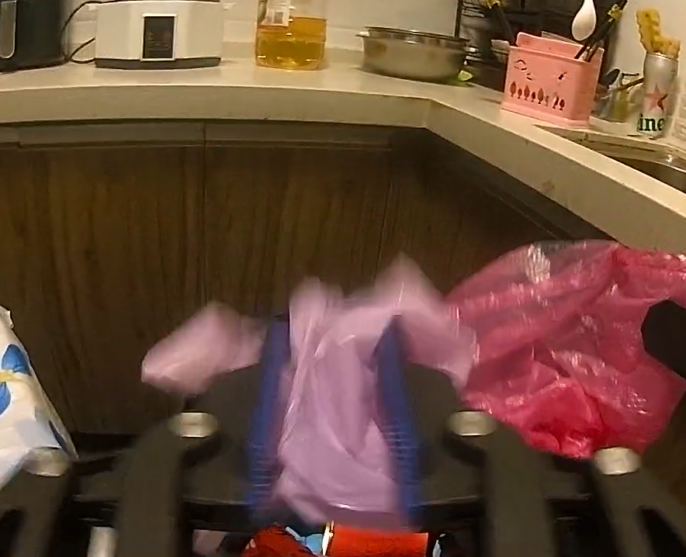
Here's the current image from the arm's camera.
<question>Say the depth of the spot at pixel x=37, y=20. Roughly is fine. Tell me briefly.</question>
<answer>Maybe 29 inches.</answer>
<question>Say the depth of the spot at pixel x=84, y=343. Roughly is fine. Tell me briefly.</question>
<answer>Maybe 30 inches.</answer>
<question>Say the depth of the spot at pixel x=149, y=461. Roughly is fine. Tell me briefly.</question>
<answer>Maybe 3 inches.</answer>
